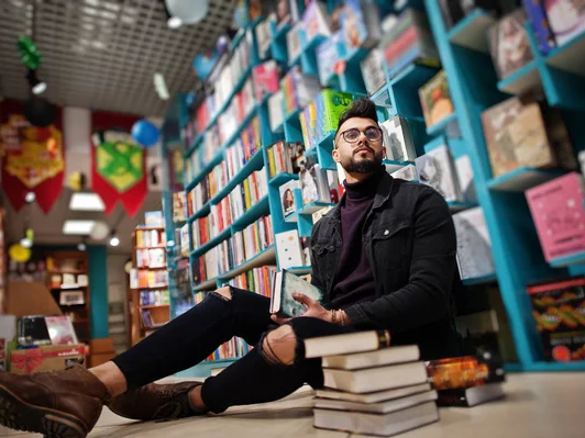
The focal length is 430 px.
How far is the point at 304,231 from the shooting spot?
2.25m

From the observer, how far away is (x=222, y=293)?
1329 mm

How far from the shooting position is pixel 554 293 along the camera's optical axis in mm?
1148

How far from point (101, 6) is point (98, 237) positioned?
206 centimetres

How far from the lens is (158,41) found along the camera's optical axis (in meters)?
4.11

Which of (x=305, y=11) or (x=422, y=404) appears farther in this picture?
(x=305, y=11)

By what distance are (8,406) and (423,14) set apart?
5.57ft

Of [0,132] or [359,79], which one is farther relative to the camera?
[0,132]

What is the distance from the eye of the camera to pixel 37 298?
3197 mm

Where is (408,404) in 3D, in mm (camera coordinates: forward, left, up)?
(864, -229, -368)

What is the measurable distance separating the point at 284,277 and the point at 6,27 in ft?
13.3

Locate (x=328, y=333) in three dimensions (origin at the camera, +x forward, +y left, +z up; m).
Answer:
(0.99, -0.08, -0.26)

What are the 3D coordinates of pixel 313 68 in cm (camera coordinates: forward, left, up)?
(238, -12, 83)

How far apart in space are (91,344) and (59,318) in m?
0.48

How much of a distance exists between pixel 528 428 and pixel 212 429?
0.70m

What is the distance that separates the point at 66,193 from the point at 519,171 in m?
4.48

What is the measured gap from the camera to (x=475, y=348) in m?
1.25

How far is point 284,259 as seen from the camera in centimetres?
238

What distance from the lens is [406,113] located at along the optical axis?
155cm

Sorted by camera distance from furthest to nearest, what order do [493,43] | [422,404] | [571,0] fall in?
1. [493,43]
2. [571,0]
3. [422,404]

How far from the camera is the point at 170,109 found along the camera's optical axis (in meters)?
4.83

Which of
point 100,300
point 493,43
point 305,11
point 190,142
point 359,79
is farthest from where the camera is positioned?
point 190,142

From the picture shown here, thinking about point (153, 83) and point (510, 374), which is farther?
point (153, 83)
